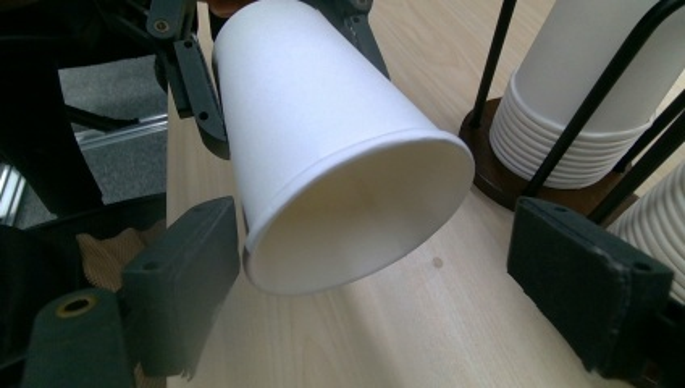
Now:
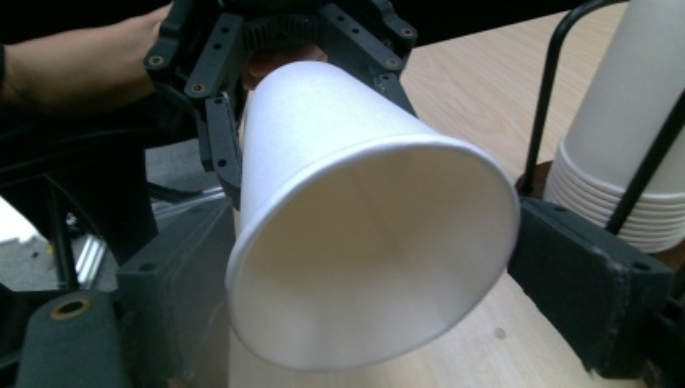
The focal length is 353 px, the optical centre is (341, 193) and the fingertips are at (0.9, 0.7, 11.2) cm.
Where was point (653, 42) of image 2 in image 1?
out of view
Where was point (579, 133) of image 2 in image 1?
[528, 72]
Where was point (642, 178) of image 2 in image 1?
[580, 120]
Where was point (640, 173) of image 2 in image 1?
[579, 115]
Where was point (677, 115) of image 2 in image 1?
[617, 63]
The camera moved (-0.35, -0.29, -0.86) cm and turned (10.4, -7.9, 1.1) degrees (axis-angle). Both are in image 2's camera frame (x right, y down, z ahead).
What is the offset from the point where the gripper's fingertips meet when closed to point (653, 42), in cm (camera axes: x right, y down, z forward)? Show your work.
Match in image 1: out of view, so can't triangulate
Depth ≈ 14.3 cm
Right of the camera ≈ 12.8 cm
Down from the camera ≈ -6.2 cm
From the fingertips = (right, down, depth) − fingertips = (12.8, -6.2, 14.3) − (0.9, 0.7, 11.2) = (11.9, -6.9, 3.1) cm
Is that point where the fingertips would close? no
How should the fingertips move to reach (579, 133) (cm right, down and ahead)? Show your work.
Match in image 1: (528, 72)
Lens distortion: small
Without the rotation = (528, 72) rotated by (-10.4, 7.9, -1.1) degrees = (583, 129)
Shift in x = 583 − 579 = 4 px, too small to triangulate
Depth ≈ 18.9 cm
Right of the camera ≈ 12.9 cm
Down from the camera ≈ -3.3 cm
From the fingertips = (right, down, depth) − fingertips = (12.9, -3.3, 18.9) − (0.9, 0.7, 11.2) = (12.0, -4.0, 7.7) cm
Is that point where the fingertips would close? no
